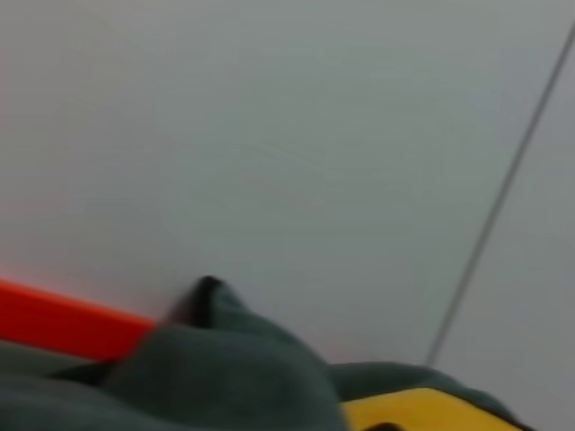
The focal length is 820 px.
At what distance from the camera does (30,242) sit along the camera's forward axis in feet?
1.100

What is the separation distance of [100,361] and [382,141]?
171 millimetres

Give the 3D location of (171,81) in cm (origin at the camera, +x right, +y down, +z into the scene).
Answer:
(-4.8, -5.6, 34.2)

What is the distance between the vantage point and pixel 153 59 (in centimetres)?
33.5

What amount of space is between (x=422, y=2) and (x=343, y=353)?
0.187 meters

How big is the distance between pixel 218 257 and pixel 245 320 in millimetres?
33

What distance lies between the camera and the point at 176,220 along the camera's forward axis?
1.188 feet

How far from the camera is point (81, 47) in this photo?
1.046 feet

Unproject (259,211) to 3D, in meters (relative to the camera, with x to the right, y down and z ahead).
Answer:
(-0.013, -0.002, 0.384)

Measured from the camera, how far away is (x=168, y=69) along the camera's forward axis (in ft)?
1.113

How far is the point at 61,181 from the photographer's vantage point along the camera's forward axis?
332mm

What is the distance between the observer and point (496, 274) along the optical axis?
48.9 cm

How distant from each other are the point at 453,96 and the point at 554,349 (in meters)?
0.212

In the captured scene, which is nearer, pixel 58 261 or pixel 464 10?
pixel 58 261

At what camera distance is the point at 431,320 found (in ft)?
1.535

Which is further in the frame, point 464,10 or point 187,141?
point 464,10

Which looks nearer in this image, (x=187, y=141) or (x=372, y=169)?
(x=187, y=141)

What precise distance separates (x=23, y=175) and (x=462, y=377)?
295 mm

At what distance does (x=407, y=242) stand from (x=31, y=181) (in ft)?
0.664

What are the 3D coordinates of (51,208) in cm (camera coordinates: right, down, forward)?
(-9.4, -0.3, 33.4)

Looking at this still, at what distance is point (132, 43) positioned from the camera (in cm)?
32.8
